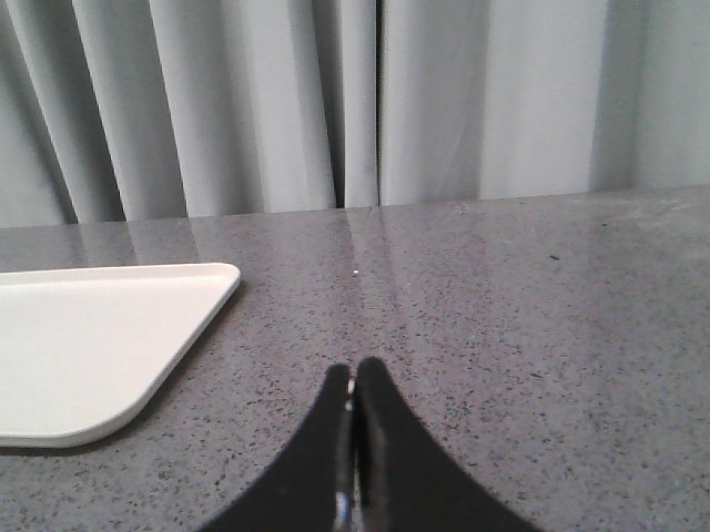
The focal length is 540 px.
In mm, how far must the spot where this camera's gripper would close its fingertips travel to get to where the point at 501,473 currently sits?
144

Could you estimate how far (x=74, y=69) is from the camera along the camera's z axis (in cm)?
66.4

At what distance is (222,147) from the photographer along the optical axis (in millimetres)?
667

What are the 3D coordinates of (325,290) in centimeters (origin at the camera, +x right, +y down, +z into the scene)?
(-2.0, 3.0, 42.8)

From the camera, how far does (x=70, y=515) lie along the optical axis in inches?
9.18

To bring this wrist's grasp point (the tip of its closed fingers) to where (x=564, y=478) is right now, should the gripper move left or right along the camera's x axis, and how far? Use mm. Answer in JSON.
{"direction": "right", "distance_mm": 84}

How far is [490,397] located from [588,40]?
43.7 cm

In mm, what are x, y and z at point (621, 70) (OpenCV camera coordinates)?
(284, -193, 580)

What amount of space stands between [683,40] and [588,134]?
0.430 feet

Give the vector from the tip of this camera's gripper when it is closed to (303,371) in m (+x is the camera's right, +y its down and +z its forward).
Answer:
(-0.031, 0.038, 0.204)

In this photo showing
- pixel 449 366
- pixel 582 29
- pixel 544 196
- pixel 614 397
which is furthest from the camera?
pixel 544 196

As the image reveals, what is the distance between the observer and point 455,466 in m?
0.076

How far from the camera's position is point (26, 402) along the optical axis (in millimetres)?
314

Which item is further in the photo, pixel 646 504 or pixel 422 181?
pixel 422 181

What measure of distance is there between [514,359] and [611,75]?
15.87 inches

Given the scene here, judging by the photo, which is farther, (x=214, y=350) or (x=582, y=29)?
(x=582, y=29)

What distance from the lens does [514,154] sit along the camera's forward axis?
0.641 metres

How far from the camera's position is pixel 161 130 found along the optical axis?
0.689 m

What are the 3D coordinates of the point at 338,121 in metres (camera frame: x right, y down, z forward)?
(-0.015, -0.154, 0.635)

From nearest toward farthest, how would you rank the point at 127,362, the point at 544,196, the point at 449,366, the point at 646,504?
1. the point at 646,504
2. the point at 449,366
3. the point at 127,362
4. the point at 544,196

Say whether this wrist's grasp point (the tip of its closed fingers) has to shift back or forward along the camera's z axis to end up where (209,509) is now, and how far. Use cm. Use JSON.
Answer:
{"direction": "forward", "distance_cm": 11.2}

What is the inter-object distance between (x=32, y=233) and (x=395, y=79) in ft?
1.547

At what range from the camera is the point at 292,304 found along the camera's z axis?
409 millimetres

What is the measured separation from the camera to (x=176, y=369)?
0.336m

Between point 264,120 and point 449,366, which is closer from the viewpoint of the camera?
point 449,366

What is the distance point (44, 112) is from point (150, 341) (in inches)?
16.98

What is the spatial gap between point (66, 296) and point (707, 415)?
0.455 m
